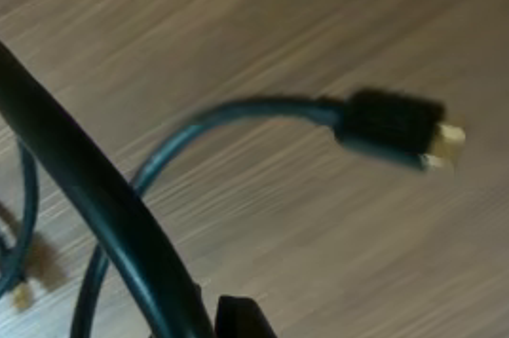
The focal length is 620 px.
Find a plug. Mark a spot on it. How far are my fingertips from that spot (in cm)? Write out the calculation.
Where the fingertips would meet: pixel (214, 327), depth ≈ 9.5 cm
Plug: pixel (394, 128), depth ≈ 30.0 cm
Ahead = object depth − fingertip depth = 30.0 − 9.5 = 20.5 cm
Right of the fingertips ≈ 8.7 cm
Down from the fingertips ≈ -2.2 cm
Straight-line distance = √(ahead² + right² + down²) = √(20.5² + 8.7² + (-2.2)²) = 22.4 cm
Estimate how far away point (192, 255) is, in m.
0.31
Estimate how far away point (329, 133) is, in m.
0.30
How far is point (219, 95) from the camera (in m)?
0.31
